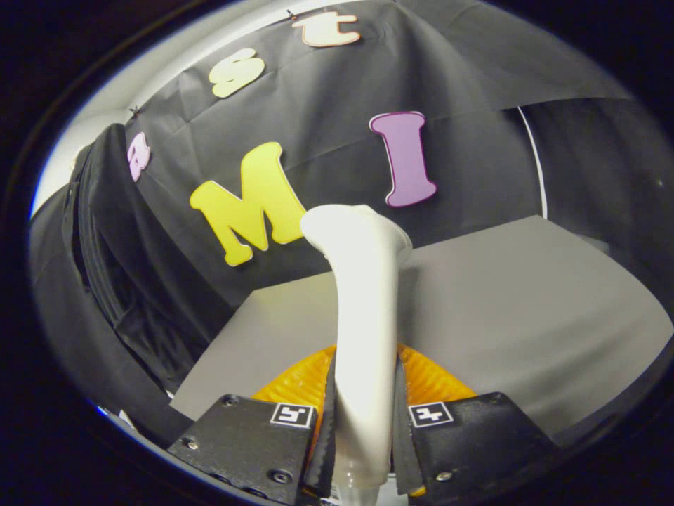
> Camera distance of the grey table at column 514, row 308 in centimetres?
13.9 centimetres
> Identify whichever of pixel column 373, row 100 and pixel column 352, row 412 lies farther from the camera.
pixel column 373, row 100
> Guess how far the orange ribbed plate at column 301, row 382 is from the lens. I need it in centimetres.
9.1 centimetres
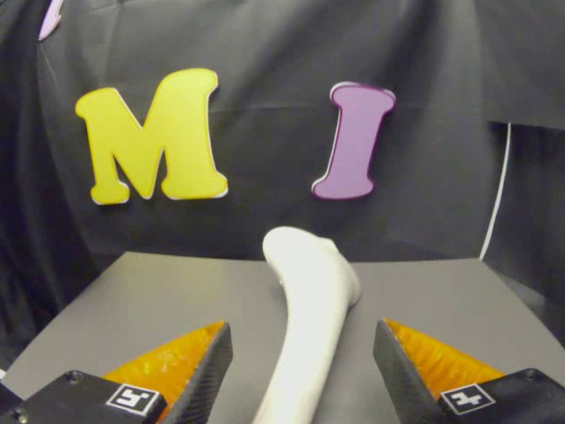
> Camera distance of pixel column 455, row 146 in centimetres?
55.9 centimetres
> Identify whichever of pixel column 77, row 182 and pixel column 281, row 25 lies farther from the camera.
pixel column 77, row 182
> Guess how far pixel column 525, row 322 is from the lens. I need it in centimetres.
19.7 centimetres
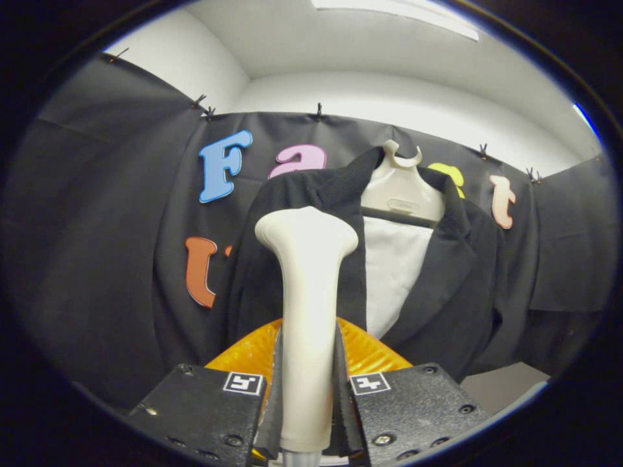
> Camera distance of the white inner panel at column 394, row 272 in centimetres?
22.5 centimetres
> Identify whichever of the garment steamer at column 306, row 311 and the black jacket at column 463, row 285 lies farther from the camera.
the black jacket
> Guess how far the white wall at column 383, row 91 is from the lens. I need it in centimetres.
92.3 centimetres
